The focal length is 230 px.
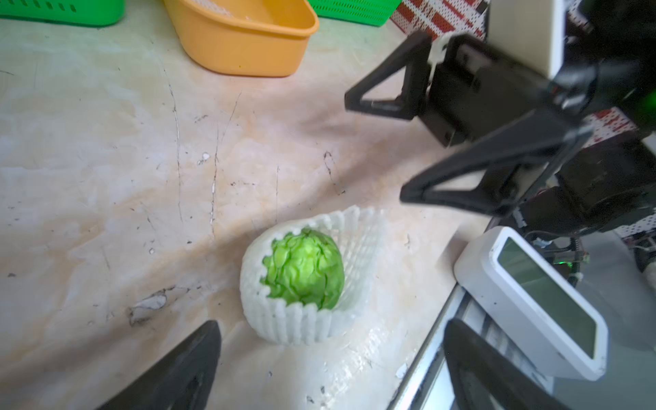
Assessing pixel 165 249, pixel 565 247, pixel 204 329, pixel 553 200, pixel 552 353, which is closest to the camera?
pixel 204 329

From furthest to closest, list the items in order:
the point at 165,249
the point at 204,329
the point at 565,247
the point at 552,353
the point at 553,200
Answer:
the point at 565,247 → the point at 553,200 → the point at 552,353 → the point at 165,249 → the point at 204,329

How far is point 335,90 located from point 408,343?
0.316 meters

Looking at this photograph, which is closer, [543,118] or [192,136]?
[543,118]

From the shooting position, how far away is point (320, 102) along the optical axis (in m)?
0.319

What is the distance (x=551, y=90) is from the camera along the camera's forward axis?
13.1cm

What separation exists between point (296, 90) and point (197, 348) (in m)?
0.299

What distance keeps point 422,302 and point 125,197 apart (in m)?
0.267

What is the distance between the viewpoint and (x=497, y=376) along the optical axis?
0.066 m

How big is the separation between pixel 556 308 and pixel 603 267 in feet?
1.023

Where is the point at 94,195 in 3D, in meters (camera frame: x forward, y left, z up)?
(0.163, 0.168, 0.005)

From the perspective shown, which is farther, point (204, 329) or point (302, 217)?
point (302, 217)

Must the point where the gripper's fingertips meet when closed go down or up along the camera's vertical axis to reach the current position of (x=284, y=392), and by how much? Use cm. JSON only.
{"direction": "down", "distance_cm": 6.7}

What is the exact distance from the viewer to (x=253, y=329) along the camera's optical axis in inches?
6.36

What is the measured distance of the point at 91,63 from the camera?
210 millimetres

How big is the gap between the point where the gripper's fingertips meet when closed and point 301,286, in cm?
4.0

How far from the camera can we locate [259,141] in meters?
0.244

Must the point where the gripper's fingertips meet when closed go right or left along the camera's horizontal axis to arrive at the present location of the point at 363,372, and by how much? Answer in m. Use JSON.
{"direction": "right", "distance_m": 0.025}

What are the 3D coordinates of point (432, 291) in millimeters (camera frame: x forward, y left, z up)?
(240, -105, -87)

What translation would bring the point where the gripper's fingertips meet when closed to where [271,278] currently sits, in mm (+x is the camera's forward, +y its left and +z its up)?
(35, 34, 10)

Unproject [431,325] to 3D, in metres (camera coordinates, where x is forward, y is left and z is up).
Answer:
(0.221, -0.096, -0.110)

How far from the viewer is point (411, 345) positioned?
20.3 cm

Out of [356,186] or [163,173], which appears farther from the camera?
[356,186]

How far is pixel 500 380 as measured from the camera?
0.065m

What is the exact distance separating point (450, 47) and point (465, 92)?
0.040 meters

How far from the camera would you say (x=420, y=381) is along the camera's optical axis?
0.190m

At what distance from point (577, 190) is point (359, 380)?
1.086 ft
